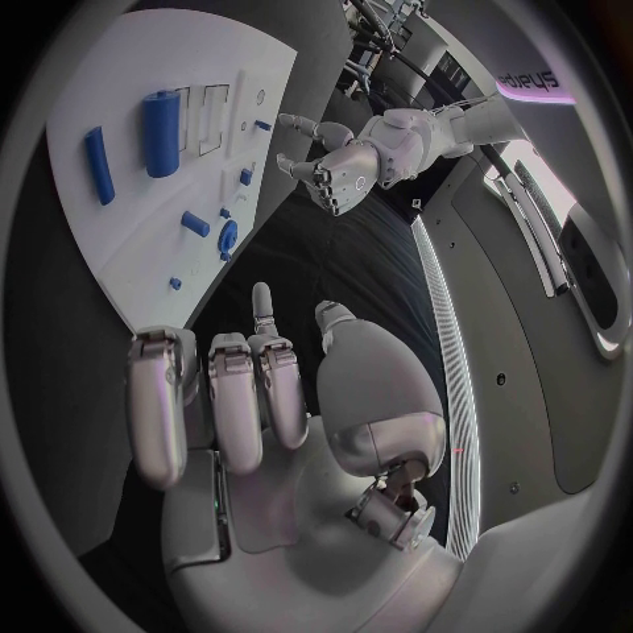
What's the distance from my viewpoint to the spot at (228,205)? Answer in a sentence.
=> Looking through the camera, the spot at (228,205) is about 0.30 m away.
Taking the spot at (326,238) as the closer one, how much farther is the spot at (434,260)? Answer in a sentence.
=> From the camera, the spot at (434,260) is more distant than the spot at (326,238) by 0.66 m.
Would you say the spot at (286,214) or the spot at (367,259) is farther from the camera? Answer in a sentence.
=> Looking at the spot at (286,214) and the spot at (367,259), the one further back is the spot at (367,259).
Depth reading at the spot at (455,230)? Answer in a sentence.
=> The distance between the lens and the spot at (455,230) is 1.88 m.
What distance is there between the spot at (434,260) and the spot at (228,205)? Answer in a sentence.
=> distance from the spot at (434,260) to the spot at (228,205) is roughly 2.60 m
How far into the scene is the spot at (400,219), counting from the camera? Answer in a sentence.
=> From where the picture was taken, the spot at (400,219) is about 2.55 m away.
How far off is the spot at (326,238) from the spot at (286,214)? Answer in a sentence.
=> Taking depth into account, the spot at (286,214) and the spot at (326,238) are 0.36 m apart.
